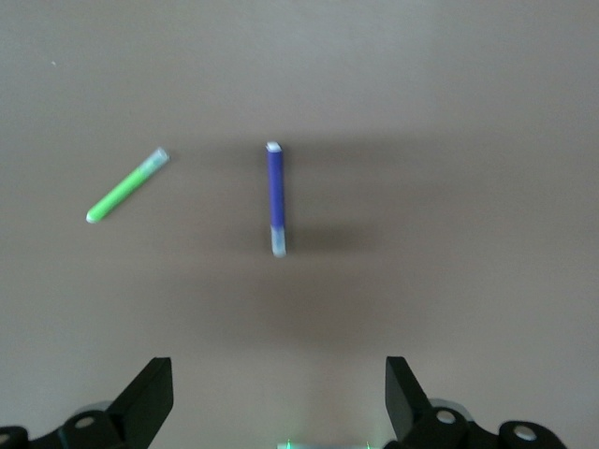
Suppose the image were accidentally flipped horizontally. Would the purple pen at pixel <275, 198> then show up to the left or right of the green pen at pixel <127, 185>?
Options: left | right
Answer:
left
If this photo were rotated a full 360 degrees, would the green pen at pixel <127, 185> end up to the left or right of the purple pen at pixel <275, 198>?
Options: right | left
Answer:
left
